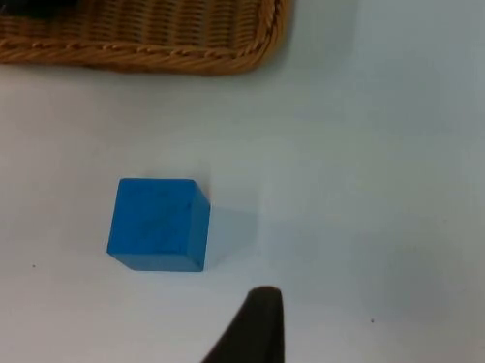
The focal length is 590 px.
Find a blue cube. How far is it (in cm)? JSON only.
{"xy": [160, 222], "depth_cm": 36.5}
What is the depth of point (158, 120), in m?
0.45
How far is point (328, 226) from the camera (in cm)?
40.9
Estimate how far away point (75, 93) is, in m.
0.47
